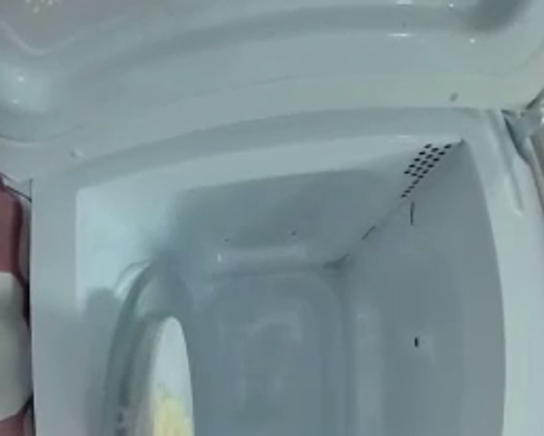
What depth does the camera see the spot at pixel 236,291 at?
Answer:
About 37.2 cm from the camera.
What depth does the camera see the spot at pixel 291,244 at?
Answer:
About 34.1 cm from the camera.
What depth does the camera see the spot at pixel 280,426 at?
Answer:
About 31.9 cm from the camera.
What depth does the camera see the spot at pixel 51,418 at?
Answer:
About 9.5 cm from the camera.
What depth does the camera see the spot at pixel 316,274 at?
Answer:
About 37.9 cm from the camera.
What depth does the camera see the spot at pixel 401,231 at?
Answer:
About 23.1 cm from the camera.
